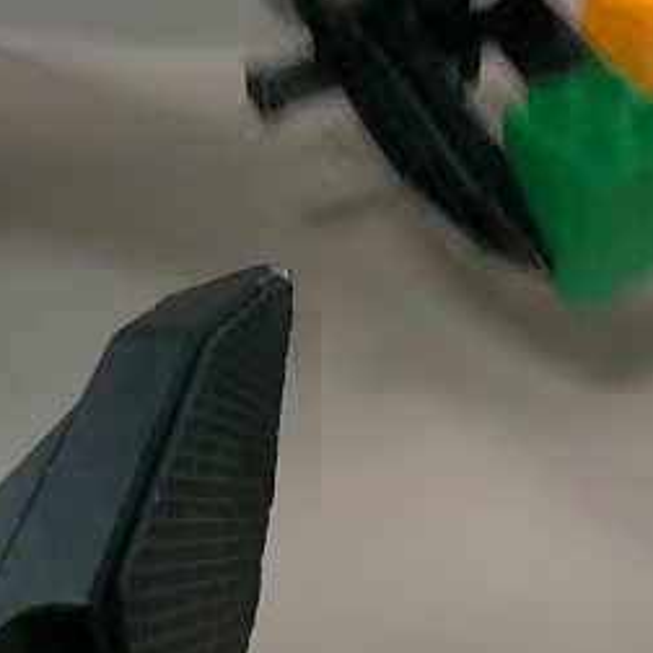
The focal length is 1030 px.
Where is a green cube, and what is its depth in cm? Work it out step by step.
Location: (605, 159)
Edges: (578, 74), (647, 275)
Apparent size = √((647 − 578)² + (275 − 74)²) = 213 px
Actual size ≈ 5.3 cm
Distance from the camera = focal length × actual size / apparent size = 1030 × 5.3 / 213 = 25.6 cm
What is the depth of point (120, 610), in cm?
6.0
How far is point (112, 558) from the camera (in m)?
0.061
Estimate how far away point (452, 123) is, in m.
0.250
